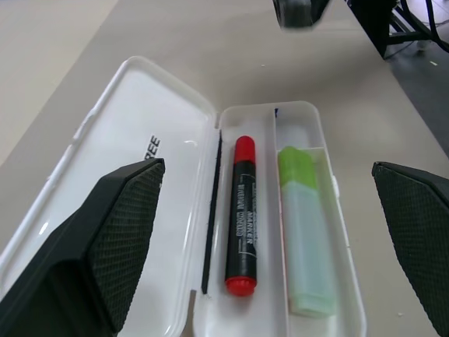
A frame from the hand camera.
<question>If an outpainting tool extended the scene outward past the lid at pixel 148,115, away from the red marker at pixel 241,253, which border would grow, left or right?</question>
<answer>left</answer>
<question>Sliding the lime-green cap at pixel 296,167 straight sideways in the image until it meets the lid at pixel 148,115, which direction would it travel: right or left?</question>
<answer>left</answer>
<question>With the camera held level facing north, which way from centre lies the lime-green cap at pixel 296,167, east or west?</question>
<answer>east</answer>
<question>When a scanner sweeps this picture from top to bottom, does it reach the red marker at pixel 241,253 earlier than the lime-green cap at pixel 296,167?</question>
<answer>no</answer>
